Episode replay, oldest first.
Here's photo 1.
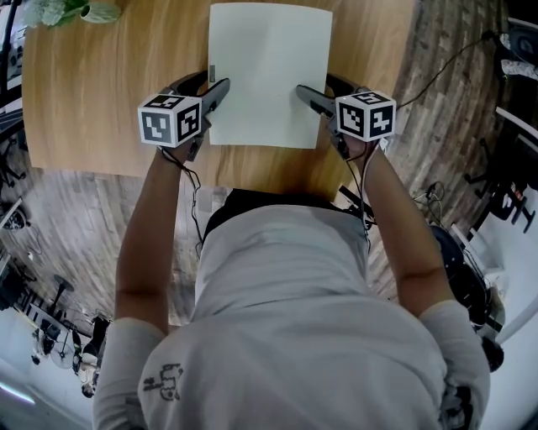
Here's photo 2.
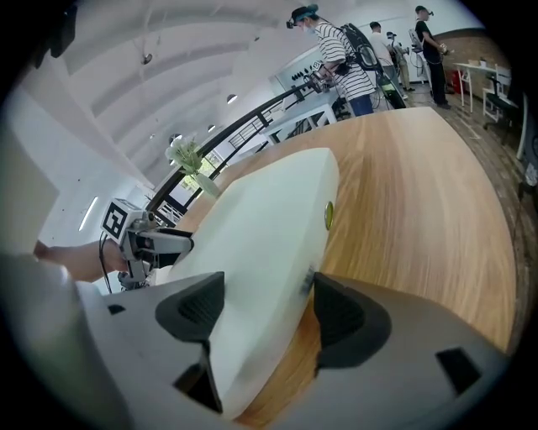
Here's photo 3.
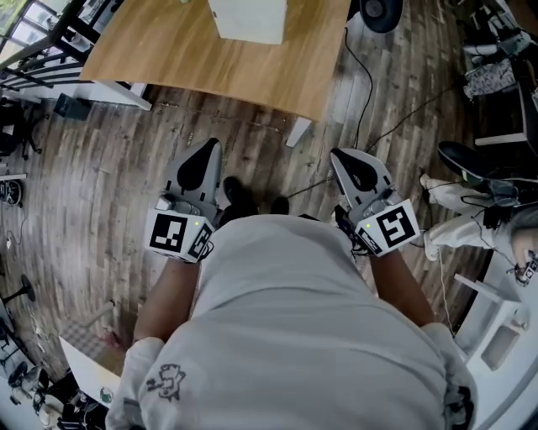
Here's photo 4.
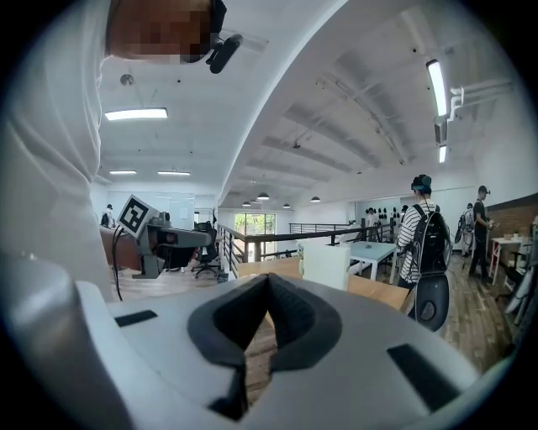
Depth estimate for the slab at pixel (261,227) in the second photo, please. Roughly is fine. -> Looks like 11 cm.
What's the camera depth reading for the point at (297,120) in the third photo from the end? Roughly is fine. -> Roughly 96 cm.
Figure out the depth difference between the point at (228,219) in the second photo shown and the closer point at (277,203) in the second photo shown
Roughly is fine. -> Something like 3 cm.
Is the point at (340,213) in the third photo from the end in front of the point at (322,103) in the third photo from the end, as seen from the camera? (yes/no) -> Yes.
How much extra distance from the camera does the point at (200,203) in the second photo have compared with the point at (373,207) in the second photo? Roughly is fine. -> The point at (200,203) in the second photo is 58 cm farther back.
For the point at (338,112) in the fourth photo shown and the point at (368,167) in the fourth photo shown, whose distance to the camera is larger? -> Looks like the point at (368,167) in the fourth photo shown.
